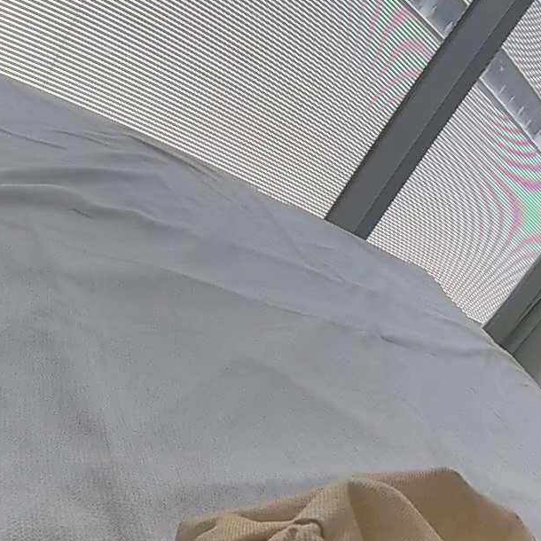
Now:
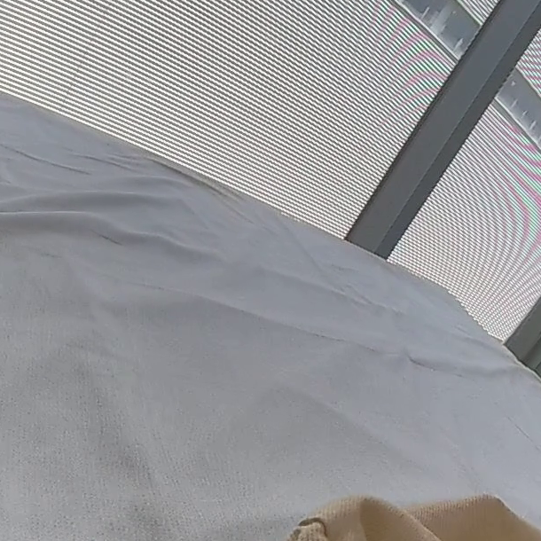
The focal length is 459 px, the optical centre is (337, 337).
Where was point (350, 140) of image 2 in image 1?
[331, 120]
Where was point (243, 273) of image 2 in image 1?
[215, 249]
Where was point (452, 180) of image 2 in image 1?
[433, 162]
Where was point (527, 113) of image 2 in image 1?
[515, 99]
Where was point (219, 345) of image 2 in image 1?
[186, 317]
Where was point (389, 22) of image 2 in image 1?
[373, 2]
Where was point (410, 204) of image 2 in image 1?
[390, 185]
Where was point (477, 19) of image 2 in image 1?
[465, 1]
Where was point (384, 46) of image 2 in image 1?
[367, 26]
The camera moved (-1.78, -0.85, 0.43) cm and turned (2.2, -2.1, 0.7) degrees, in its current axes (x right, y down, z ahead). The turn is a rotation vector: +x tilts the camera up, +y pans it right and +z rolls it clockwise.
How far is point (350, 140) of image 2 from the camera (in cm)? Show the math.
In image 1: (331, 120)
Lens distortion: too large to triangulate
Estimated depth ~ 136.2 cm
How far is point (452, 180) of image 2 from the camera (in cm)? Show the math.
In image 1: (433, 162)
Lens distortion: too large to triangulate
Estimated depth ~ 148.0 cm
